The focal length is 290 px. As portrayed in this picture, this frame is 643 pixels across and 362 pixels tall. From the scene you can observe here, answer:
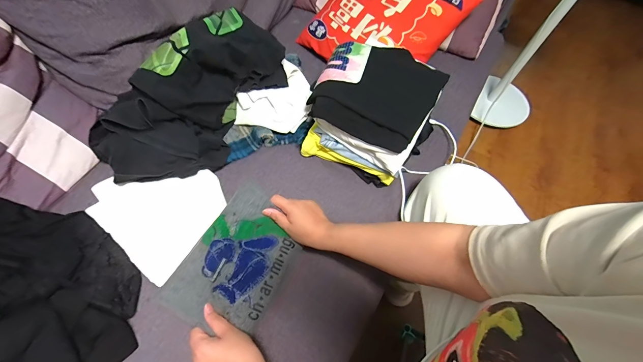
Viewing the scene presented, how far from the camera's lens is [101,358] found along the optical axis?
44.7 centimetres

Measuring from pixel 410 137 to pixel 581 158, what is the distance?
1.112 m

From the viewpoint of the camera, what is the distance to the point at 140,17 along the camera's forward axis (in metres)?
0.602

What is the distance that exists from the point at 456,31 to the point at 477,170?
44.5 centimetres

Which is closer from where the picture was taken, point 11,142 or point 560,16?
point 11,142

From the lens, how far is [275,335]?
0.493 metres

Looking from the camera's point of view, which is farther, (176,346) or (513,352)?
(176,346)

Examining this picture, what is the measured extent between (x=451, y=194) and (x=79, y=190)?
709 mm

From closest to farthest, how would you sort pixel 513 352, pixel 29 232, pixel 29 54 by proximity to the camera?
pixel 513 352, pixel 29 232, pixel 29 54

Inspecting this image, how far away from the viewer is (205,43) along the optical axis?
585mm

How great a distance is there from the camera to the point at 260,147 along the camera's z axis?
68.8 centimetres

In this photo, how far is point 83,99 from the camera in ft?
1.995

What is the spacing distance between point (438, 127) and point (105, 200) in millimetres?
760

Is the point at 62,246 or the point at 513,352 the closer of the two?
the point at 513,352

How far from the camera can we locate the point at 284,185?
0.633 meters

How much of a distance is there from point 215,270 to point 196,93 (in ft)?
1.180

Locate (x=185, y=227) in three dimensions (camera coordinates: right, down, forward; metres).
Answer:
(-0.273, 0.093, 0.576)

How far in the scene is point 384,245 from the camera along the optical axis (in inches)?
17.37

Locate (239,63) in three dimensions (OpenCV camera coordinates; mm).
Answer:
(-185, -264, 642)

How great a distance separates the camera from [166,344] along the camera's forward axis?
47.8 centimetres

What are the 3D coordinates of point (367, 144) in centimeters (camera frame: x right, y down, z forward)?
(9.3, -7.3, 57.7)

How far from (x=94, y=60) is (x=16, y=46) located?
0.393ft

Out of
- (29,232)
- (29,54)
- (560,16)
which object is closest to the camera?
(29,232)
